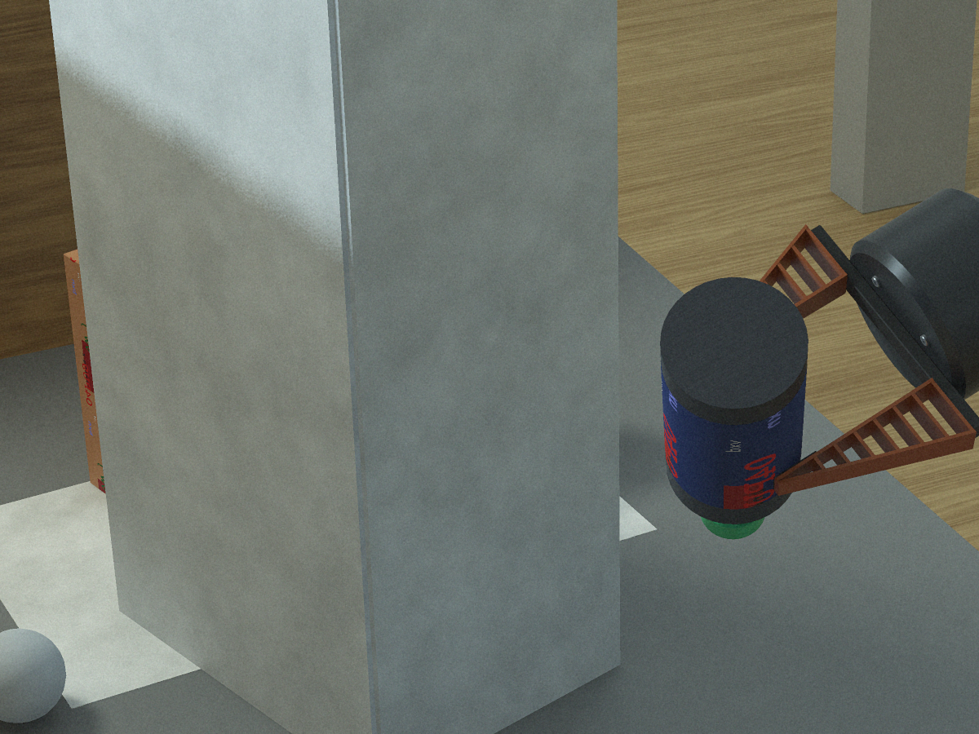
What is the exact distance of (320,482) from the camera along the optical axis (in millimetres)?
1401

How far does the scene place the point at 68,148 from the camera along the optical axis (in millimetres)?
1492

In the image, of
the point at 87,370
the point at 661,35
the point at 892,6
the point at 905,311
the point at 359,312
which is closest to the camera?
the point at 905,311

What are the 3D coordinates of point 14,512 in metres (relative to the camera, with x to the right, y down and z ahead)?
(-0.329, 0.101, 1.760)

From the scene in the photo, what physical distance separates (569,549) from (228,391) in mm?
225

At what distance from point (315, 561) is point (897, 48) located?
2575mm

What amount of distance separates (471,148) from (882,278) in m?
0.330

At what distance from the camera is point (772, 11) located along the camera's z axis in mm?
4766

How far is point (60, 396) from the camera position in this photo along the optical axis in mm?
1909

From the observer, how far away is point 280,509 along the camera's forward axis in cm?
144.4

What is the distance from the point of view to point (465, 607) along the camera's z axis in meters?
1.461

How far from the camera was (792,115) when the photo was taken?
4.312 meters

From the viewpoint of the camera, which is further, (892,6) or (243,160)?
(892,6)

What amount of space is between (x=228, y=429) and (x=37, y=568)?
0.296 meters

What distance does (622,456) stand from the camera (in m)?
1.807

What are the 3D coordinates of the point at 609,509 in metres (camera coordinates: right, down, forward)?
(0.071, 0.085, 1.518)

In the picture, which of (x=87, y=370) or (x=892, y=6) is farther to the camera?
(x=892, y=6)
